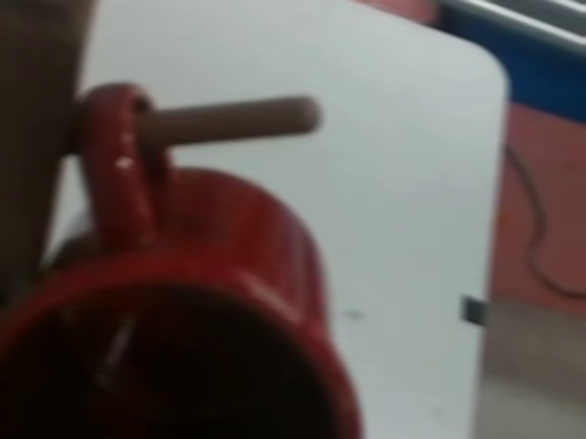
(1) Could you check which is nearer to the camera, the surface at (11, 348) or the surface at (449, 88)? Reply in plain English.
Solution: The surface at (11, 348) sits closer.
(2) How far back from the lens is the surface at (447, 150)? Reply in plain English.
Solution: That's 69.5 cm.
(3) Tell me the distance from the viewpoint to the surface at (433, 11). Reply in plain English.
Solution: About 108.1 cm.
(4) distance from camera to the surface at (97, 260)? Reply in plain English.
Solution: About 26.1 cm from the camera.
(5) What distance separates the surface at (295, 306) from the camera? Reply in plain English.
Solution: Depth: 26.8 cm.
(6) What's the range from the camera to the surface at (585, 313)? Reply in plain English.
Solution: Around 137.1 cm.
